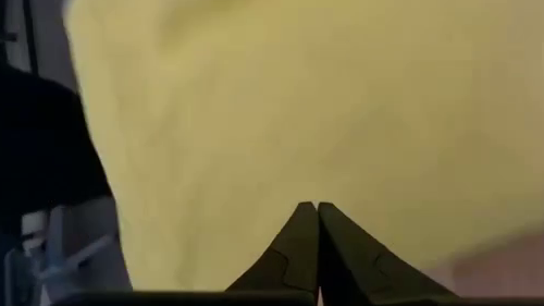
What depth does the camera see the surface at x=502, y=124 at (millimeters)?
100 millimeters
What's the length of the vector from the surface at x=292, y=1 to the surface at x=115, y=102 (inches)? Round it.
3 inches
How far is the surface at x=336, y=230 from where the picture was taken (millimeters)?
81 millimeters
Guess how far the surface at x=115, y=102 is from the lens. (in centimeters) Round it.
16 centimeters
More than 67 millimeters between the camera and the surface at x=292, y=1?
Yes
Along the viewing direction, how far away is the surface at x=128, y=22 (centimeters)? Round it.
15 centimeters
